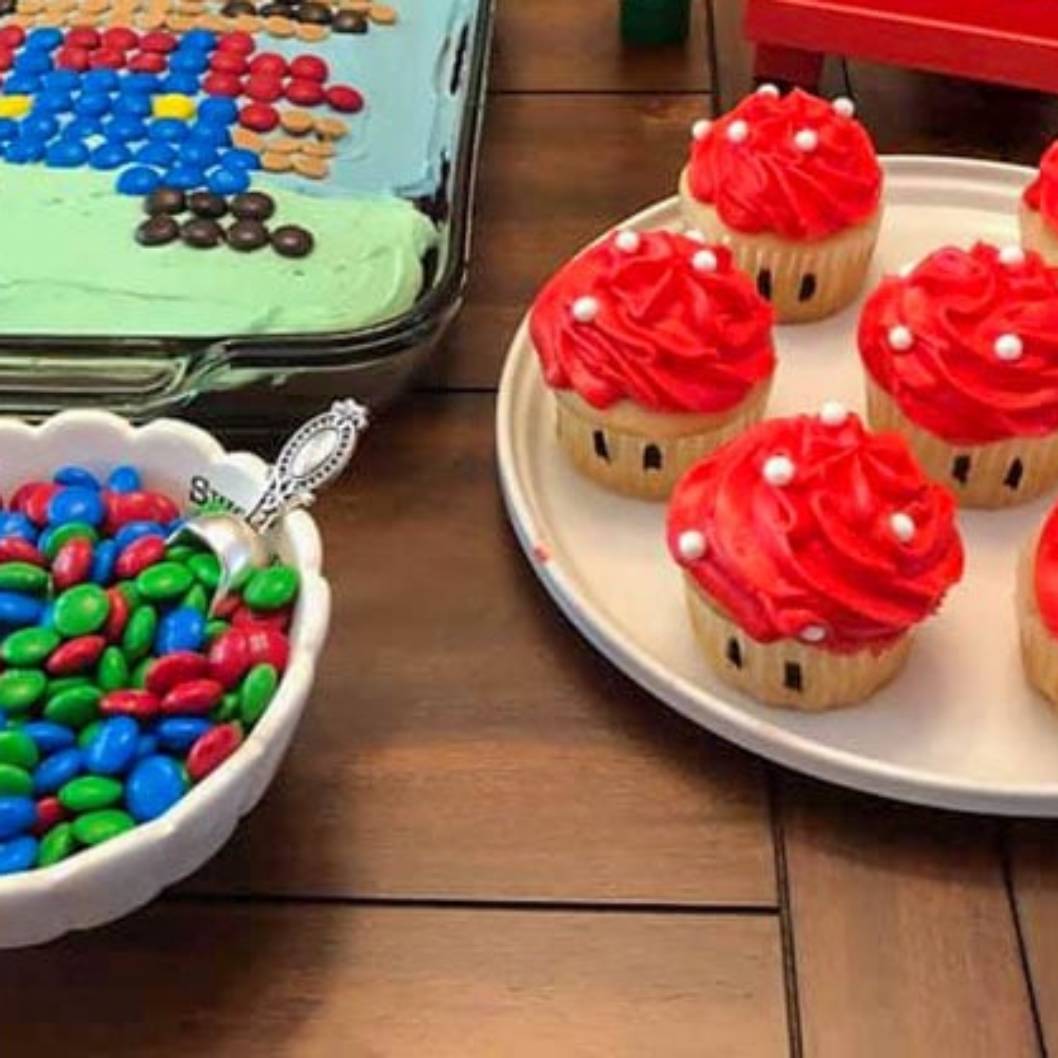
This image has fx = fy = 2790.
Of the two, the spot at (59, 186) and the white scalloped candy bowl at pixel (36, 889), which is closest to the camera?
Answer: white scalloped candy bowl at pixel (36, 889)
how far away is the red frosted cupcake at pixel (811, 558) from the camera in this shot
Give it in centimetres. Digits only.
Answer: 76.6
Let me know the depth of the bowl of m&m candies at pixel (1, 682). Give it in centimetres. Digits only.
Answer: 74.4
